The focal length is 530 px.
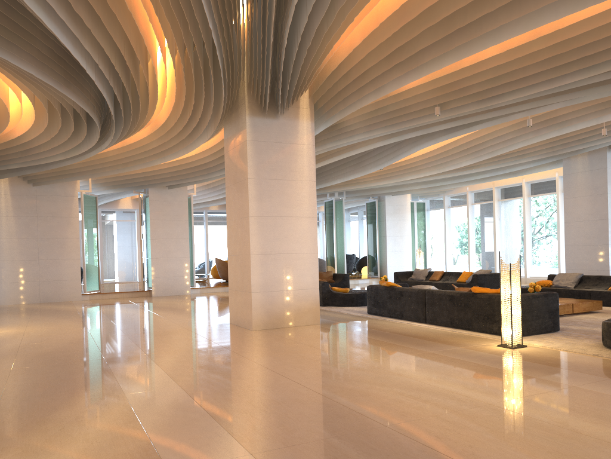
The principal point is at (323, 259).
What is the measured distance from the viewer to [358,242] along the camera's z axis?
2853cm

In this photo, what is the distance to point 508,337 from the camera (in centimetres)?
656

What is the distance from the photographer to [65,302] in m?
15.8

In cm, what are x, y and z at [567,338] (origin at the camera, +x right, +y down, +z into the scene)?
(323, 104, 700)

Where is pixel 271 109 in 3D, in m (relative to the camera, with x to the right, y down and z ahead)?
(-0.88, -2.52, 8.87)

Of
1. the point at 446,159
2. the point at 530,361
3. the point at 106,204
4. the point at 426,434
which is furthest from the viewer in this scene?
the point at 106,204

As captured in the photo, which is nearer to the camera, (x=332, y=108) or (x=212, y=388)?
(x=212, y=388)

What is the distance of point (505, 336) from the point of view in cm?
660

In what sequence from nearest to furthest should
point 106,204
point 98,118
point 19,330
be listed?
point 98,118
point 19,330
point 106,204

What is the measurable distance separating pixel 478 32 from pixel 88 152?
9.00 metres

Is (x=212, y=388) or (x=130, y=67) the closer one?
(x=212, y=388)

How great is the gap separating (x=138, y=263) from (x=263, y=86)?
18.0m

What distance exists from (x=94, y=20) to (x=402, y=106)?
5220 millimetres

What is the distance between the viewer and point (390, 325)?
8.87 meters

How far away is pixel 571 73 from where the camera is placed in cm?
732

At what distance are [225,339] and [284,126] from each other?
369 centimetres

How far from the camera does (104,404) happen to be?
14.7 ft

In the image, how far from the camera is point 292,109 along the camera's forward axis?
905 centimetres

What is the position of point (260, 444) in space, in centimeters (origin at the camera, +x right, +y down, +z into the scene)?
(-41, 120, 345)

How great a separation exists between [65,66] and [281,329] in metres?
4.94

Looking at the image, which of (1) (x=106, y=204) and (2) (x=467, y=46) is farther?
(1) (x=106, y=204)

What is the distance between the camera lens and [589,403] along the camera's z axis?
4143 mm

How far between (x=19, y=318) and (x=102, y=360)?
6.45 m
